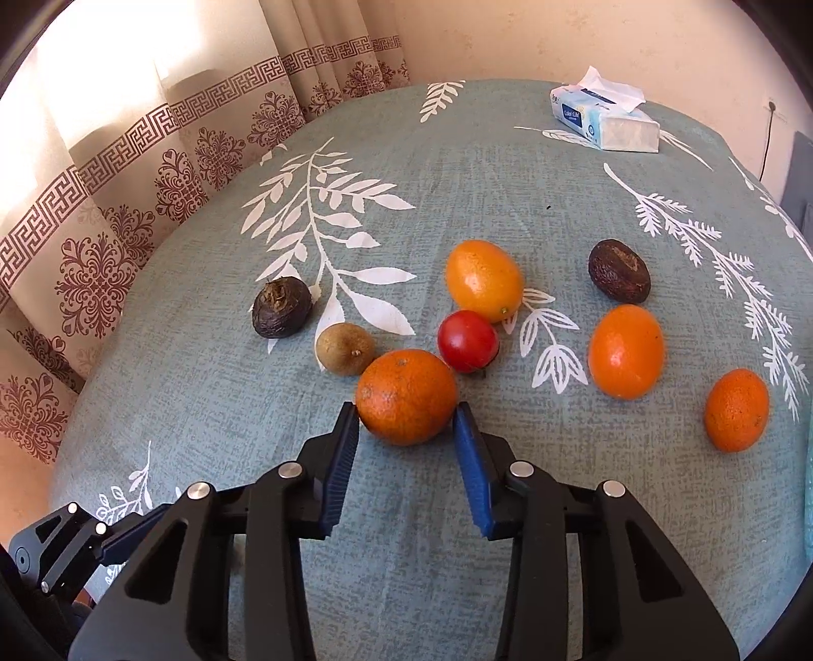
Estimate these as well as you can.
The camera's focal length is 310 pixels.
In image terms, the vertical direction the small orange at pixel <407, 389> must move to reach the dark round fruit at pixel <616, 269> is up.
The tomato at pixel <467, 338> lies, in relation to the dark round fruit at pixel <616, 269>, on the left side of it in the image.
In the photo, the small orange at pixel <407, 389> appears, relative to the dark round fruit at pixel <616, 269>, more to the left.
